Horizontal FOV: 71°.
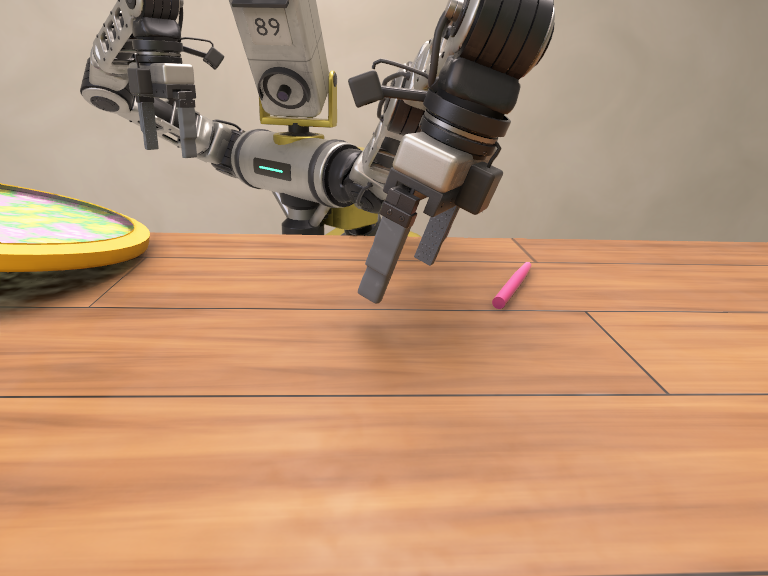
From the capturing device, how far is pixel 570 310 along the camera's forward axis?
1.620 ft

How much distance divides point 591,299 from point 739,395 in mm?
172

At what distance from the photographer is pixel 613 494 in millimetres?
273

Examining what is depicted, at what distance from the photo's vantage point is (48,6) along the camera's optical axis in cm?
177.9

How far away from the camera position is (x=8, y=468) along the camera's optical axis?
0.276m

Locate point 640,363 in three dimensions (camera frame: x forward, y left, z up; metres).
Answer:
(0.403, -0.194, -0.057)

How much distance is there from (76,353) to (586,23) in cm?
202.9

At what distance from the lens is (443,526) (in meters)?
0.249

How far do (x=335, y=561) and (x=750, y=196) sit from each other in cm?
249.9

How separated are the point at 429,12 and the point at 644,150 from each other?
0.976m

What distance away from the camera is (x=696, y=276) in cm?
59.6

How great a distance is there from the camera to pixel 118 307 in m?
0.467

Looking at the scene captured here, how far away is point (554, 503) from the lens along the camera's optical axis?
0.871 ft

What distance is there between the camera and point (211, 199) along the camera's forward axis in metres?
2.043

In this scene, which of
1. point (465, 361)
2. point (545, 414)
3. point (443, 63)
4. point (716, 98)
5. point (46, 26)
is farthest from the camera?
point (716, 98)

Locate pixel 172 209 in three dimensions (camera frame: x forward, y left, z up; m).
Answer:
(2.049, 0.811, 0.301)

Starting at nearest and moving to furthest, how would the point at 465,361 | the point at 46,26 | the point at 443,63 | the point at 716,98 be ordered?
the point at 465,361
the point at 443,63
the point at 46,26
the point at 716,98

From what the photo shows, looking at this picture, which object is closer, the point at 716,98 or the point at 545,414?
the point at 545,414

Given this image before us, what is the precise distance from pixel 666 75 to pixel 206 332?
2.114 m

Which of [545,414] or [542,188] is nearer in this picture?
[545,414]

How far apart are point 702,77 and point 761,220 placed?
66.6cm

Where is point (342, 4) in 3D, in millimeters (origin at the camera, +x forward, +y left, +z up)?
(1827, 142, 970)

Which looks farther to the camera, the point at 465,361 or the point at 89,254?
the point at 89,254
